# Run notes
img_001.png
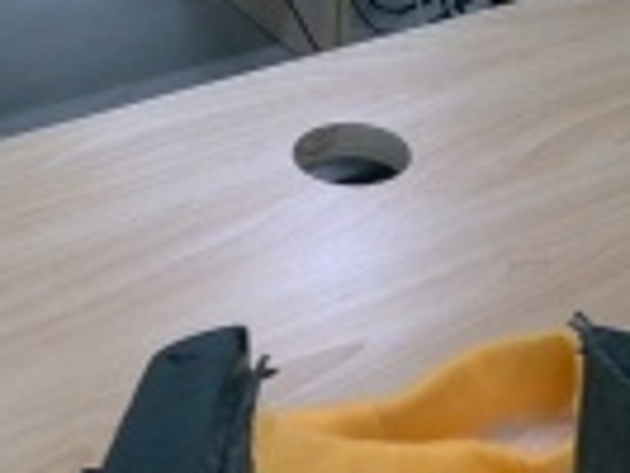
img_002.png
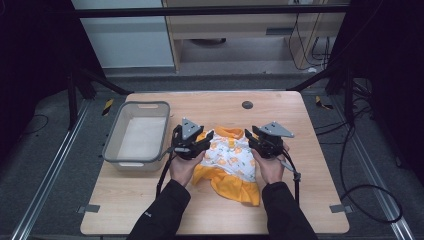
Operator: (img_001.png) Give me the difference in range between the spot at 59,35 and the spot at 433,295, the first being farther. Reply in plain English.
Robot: The spot at 59,35 is farther from the camera than the spot at 433,295 by 136 centimeters.
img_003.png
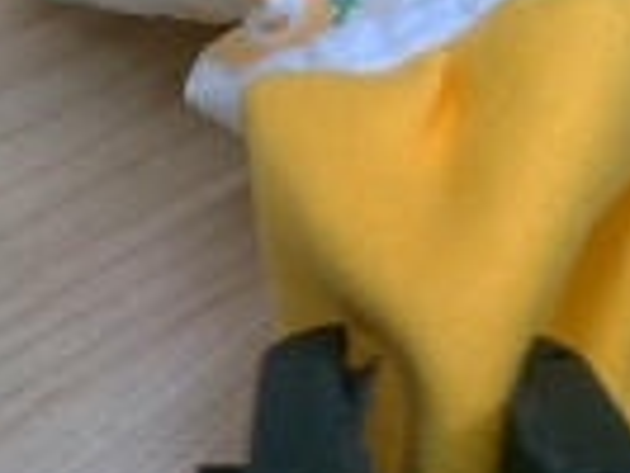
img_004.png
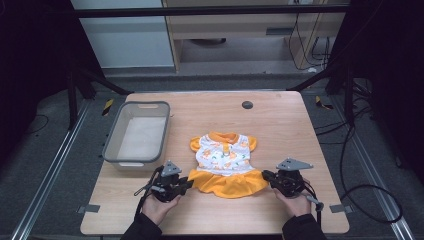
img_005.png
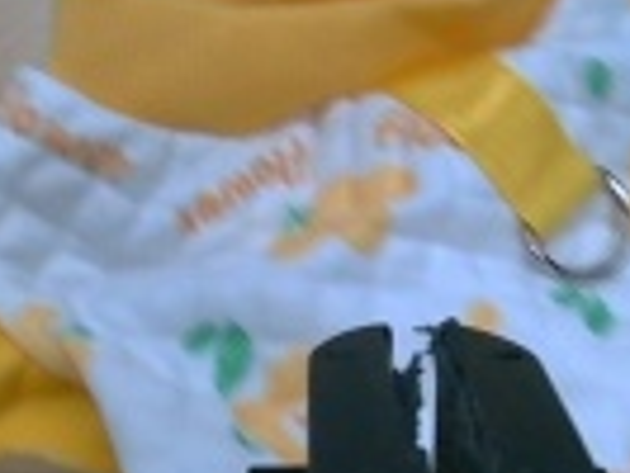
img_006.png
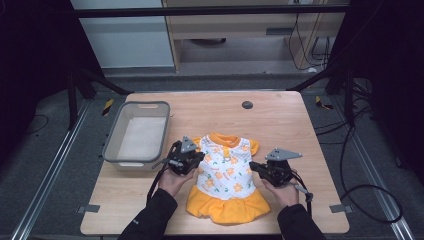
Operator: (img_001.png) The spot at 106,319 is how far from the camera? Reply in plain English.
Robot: Along the camera's viewing axis, the spot at 106,319 is 35 centimeters out.
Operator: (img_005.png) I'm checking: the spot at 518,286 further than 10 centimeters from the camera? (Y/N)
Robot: Y
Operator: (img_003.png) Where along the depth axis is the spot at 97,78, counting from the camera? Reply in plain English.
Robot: Along the camera's viewing axis, the spot at 97,78 is 18 centimeters out.
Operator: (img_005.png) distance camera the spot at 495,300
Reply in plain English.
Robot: Seen from the camera, the spot at 495,300 lies at a depth of 19 centimeters.
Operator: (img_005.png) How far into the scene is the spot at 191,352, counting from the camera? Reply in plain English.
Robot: Along the camera's viewing axis, the spot at 191,352 is 18 centimeters out.
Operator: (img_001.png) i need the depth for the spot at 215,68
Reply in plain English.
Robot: Measured from the camera, the spot at 215,68 is 164 centimeters away.
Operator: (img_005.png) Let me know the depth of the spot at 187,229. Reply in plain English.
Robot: The photo places the spot at 187,229 at a depth of 19 centimeters.
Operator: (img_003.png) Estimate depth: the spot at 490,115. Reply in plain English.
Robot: The distance from the camera to the spot at 490,115 is 10 centimeters.
